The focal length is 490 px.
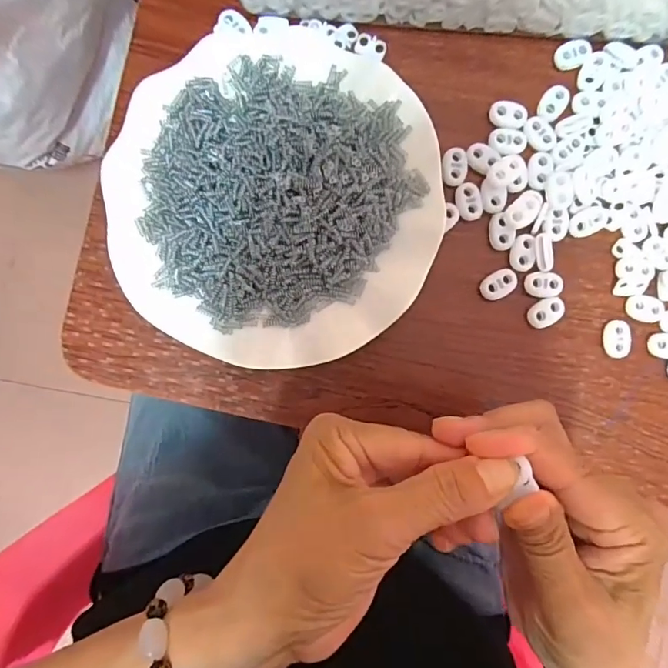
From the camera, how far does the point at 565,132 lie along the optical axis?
11.53 inches

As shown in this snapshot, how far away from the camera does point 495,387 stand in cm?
29.9

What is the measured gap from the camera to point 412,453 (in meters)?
0.198

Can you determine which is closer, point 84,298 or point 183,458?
point 84,298

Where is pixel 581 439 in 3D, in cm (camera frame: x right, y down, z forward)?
(15.2, 6.5, 29.8)

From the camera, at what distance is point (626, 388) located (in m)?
0.300

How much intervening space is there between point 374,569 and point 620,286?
234 millimetres

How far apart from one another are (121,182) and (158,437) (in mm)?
233

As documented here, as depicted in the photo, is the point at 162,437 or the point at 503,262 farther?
the point at 162,437

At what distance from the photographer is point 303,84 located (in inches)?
11.05

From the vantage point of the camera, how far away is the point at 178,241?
0.904 ft

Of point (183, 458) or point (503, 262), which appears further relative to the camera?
point (183, 458)

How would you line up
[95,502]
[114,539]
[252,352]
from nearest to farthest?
[252,352]
[114,539]
[95,502]

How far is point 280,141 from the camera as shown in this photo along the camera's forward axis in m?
0.273

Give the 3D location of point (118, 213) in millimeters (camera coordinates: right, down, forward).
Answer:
(-121, -67, 271)

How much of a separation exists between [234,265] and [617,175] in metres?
0.235

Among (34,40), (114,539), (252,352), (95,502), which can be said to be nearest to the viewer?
(252,352)

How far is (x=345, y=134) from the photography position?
27.6 cm

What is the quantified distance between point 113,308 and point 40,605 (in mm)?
223

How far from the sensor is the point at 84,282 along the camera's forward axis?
29.5 centimetres

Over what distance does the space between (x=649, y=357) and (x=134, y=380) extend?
1.036 feet

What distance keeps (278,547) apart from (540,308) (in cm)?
20.8

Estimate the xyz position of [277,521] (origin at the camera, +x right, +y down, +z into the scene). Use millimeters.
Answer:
(-21, 71, 184)
